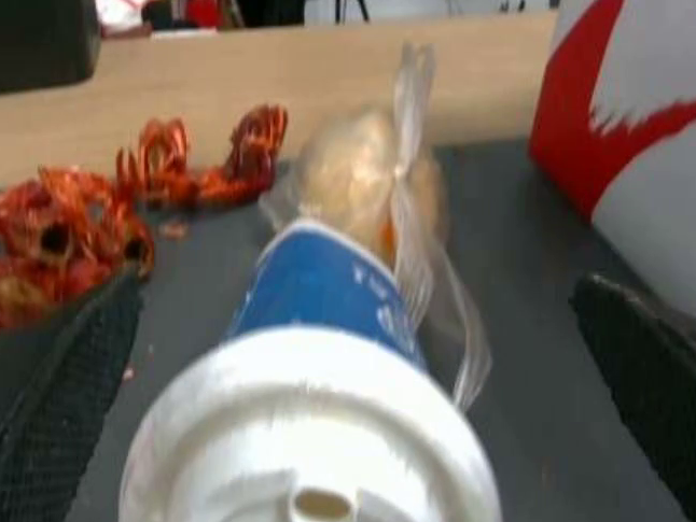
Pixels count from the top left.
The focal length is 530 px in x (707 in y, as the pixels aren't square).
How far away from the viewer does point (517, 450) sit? I'd say 239 mm.
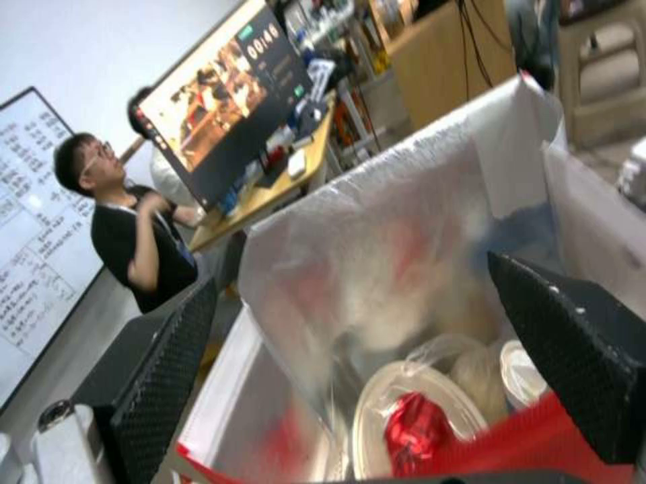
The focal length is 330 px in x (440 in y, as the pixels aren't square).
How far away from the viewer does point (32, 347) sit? I'd say 1799 mm.
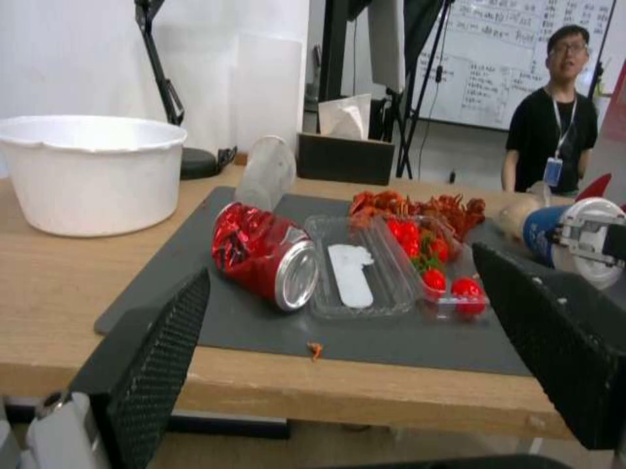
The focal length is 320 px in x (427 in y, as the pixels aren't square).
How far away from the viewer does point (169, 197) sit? I'd say 470 mm.
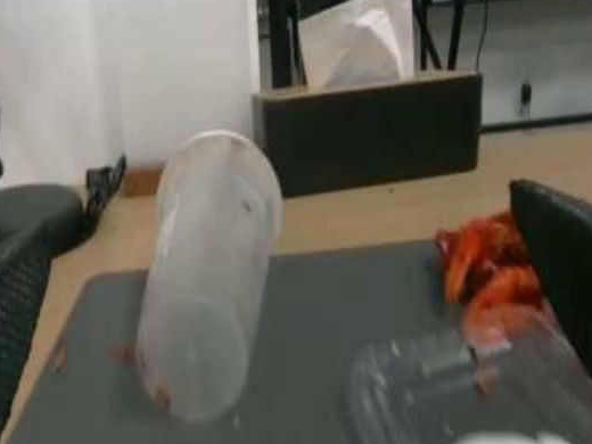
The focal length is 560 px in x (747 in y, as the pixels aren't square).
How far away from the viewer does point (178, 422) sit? I'd say 291 mm.
